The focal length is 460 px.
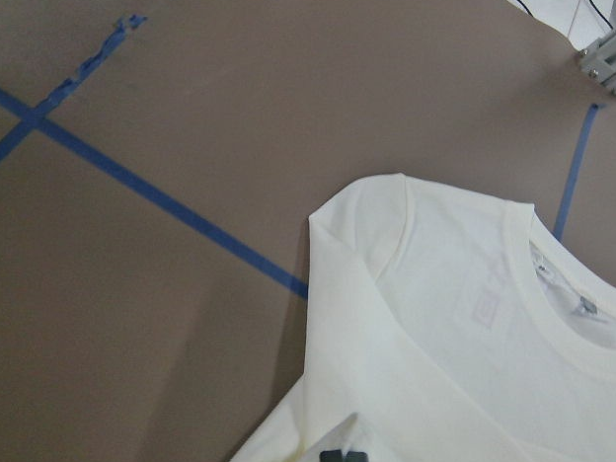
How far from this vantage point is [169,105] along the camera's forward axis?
0.343 meters

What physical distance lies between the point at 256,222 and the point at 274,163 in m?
0.052

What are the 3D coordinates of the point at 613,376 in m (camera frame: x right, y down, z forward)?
(0.261, 0.124, 0.387)

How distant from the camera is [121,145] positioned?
32.1cm

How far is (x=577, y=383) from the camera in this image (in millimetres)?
373

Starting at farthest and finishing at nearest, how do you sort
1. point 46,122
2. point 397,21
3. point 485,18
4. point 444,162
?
point 485,18
point 397,21
point 444,162
point 46,122

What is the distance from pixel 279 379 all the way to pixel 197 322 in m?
0.066

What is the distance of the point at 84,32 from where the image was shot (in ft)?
1.119

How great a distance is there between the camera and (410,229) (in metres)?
0.371

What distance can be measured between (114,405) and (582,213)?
43.1cm

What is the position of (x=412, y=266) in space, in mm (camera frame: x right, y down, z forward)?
(82, 28, 361)

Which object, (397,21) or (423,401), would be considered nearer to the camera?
(423,401)

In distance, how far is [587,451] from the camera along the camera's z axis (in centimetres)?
35.4

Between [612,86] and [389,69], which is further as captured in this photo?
[612,86]

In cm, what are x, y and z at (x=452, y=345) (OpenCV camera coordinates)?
(11.0, 8.7, 34.9)

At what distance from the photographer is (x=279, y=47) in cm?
39.1

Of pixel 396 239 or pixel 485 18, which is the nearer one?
pixel 396 239

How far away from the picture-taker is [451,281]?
0.367m

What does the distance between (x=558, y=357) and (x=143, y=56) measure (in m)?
0.407

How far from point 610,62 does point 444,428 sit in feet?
1.368

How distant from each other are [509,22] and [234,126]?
0.340 m

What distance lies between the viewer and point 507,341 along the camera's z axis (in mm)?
365

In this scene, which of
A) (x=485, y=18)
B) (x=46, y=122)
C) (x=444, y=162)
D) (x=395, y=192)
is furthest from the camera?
(x=485, y=18)
